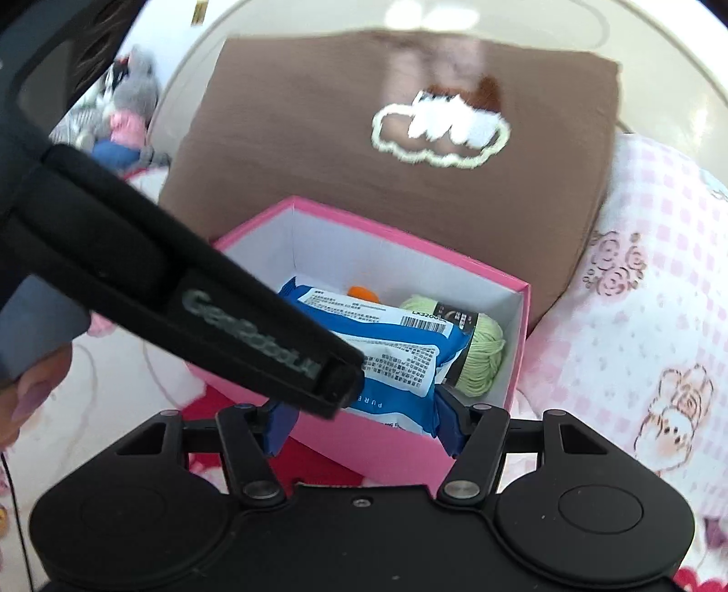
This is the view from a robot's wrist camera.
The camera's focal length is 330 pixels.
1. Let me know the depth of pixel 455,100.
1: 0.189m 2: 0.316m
2
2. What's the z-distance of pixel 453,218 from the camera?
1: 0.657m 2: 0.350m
2
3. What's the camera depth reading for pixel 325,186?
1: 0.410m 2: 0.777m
1
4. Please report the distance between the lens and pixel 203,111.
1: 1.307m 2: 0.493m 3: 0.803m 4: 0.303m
2
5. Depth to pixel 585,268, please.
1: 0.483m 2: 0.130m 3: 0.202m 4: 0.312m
4
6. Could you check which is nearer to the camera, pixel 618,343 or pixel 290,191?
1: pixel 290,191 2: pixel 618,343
2
